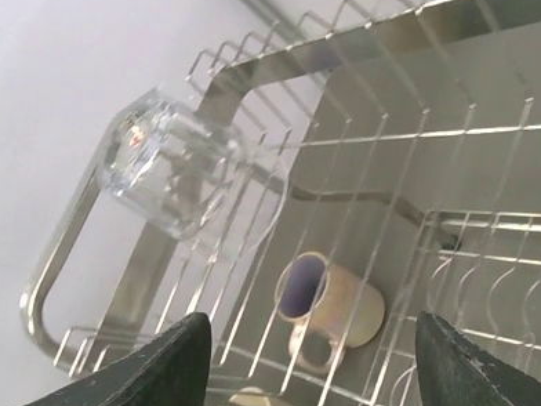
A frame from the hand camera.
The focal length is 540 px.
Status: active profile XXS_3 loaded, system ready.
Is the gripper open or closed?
Open
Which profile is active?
XXS_3
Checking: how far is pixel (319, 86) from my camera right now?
105.1 cm
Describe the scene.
A metal wire dish rack is seen at a tilt against a plain grey and white background. A clear, faceted glass rests on the upper tier, and a pale mug with a purplish inside lies on its side below. Two dark gripper fingers show at the bottom edge.
